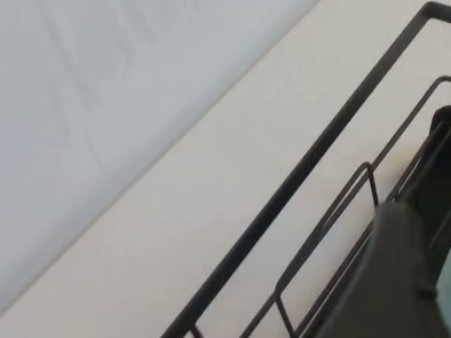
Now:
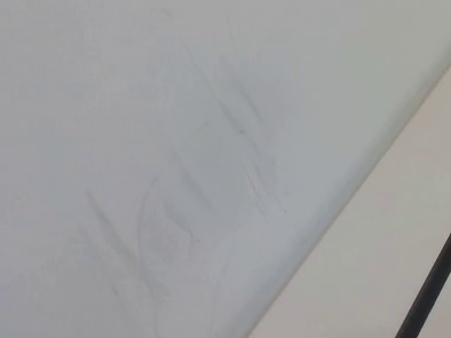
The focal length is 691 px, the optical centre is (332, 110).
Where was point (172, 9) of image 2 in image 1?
out of view
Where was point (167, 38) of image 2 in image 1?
out of view
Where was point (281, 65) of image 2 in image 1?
out of view
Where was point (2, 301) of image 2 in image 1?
out of view
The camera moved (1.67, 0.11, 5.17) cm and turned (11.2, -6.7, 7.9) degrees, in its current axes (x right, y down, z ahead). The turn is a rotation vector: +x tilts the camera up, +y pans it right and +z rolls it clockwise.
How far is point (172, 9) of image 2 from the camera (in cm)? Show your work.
Same point in image 1: out of view, so can't triangulate
Depth by eye ≈ 39.9 cm
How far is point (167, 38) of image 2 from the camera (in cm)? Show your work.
Same point in image 1: out of view, so can't triangulate
Depth by eye ≈ 39.9 cm
